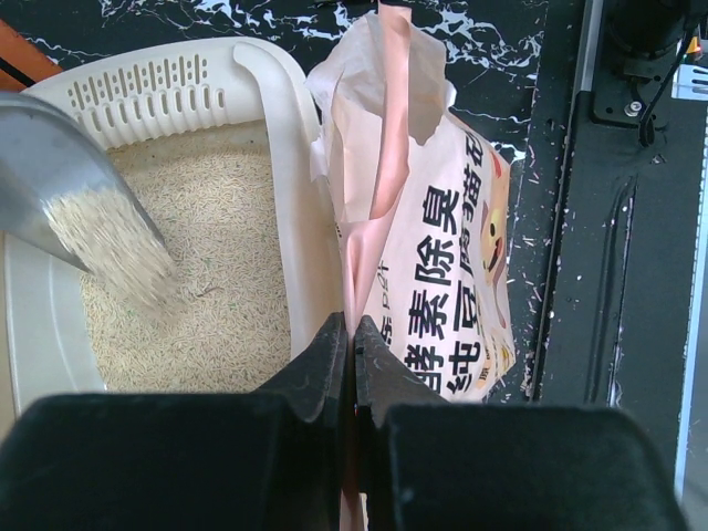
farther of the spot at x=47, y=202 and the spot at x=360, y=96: The spot at x=47, y=202.
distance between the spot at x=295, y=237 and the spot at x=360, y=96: 0.13 meters.
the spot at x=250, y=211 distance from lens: 0.41 meters.
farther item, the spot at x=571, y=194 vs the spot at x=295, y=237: The spot at x=571, y=194.
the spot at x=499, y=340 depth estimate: 0.27 meters.
